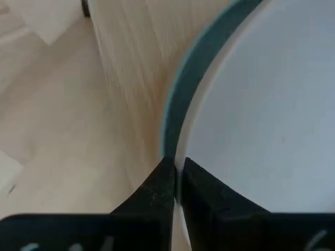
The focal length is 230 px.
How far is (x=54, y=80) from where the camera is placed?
16.1 cm

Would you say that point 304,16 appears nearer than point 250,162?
Yes

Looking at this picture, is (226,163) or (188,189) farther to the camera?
(226,163)

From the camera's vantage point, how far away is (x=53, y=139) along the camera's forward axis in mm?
170

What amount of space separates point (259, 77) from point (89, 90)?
0.118 meters

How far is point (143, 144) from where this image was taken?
19.2cm

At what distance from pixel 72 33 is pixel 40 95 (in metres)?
0.050

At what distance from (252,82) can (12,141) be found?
0.550 feet

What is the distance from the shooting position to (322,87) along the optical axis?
0.440 feet

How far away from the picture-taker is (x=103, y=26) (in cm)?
16.0

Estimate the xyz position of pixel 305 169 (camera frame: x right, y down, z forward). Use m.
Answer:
(0.089, 0.028, 0.149)

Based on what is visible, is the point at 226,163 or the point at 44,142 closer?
the point at 226,163

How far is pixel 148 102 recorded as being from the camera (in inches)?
7.22

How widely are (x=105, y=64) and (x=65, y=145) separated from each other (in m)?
0.071

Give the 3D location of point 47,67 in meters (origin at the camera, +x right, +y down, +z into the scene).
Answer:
(-0.086, -0.041, 0.158)

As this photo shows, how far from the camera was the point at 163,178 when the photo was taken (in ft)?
0.267

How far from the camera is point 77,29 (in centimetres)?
15.9
